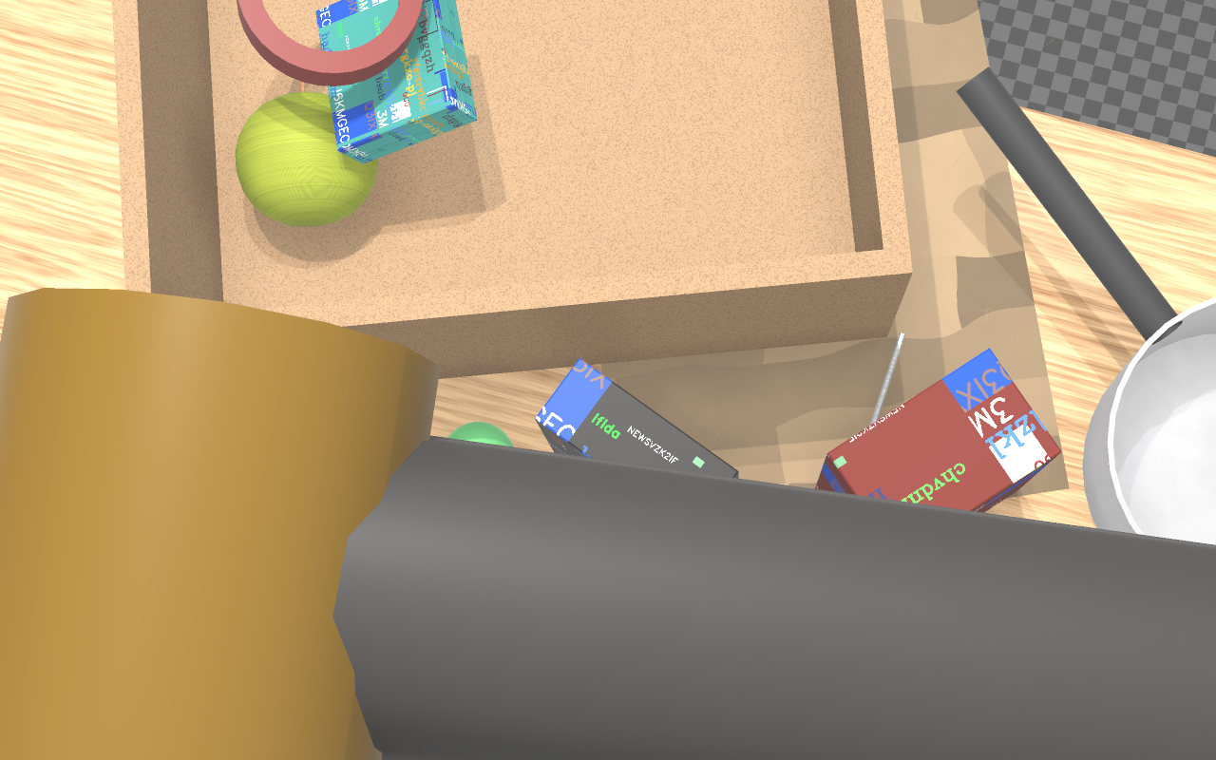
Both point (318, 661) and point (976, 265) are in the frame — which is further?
point (976, 265)

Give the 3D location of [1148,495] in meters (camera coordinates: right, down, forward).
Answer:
(0.307, 0.066, 1.207)

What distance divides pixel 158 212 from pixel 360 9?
6.68 inches

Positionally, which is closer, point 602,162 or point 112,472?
point 112,472

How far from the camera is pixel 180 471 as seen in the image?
1.459ft

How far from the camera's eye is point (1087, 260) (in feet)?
3.739

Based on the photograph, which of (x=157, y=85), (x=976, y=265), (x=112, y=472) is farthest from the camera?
(x=976, y=265)

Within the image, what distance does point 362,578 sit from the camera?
18.15 inches

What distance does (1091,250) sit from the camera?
113.3 cm

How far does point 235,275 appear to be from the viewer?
1.259 m

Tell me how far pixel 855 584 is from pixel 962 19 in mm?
836

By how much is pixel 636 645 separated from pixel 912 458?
0.604m

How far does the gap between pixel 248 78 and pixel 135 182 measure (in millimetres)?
201

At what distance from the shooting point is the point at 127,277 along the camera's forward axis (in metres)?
1.089

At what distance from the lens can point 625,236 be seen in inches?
49.21

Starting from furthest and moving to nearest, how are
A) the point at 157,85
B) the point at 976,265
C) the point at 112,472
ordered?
the point at 976,265 → the point at 157,85 → the point at 112,472

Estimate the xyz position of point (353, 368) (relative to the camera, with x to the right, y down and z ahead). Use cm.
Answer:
(-5.6, -0.3, 46.4)

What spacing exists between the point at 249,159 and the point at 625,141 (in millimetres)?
222

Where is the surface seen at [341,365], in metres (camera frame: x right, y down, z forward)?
(-0.058, -0.003, 0.461)

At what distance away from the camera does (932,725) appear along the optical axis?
0.486 meters

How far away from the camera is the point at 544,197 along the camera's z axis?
125.7 centimetres

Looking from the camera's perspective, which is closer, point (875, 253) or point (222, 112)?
point (875, 253)

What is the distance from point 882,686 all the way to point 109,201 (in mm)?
890
